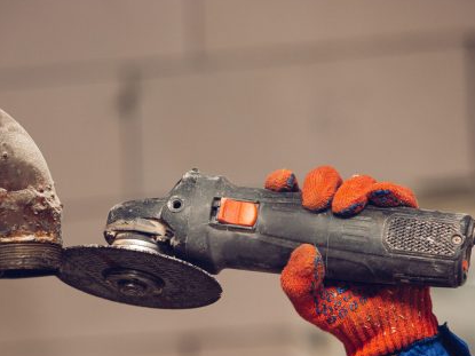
<question>Tell me how wide the orange knitted glove at pixel [353, 303] is.
(1) 24.0 cm (2) 46.6 cm (3) 12.4 cm</question>
<answer>3</answer>
<question>What is the depth value of the threaded pipe end at pixel [21, 260]?
(1) 239.3 cm (2) 115.1 cm</question>
<answer>2</answer>
<question>Roughly how long would you say the grinder motor housing at pixel [287, 224] is?
(1) 45.9 cm (2) 76.1 cm (3) 16.7 cm (4) 27.7 cm</question>
<answer>4</answer>
<question>how long is the cutting disc at pixel [137, 277]
(1) 37.2 cm (2) 12.2 cm (3) 7.0 cm (4) 21.3 cm</question>
<answer>2</answer>
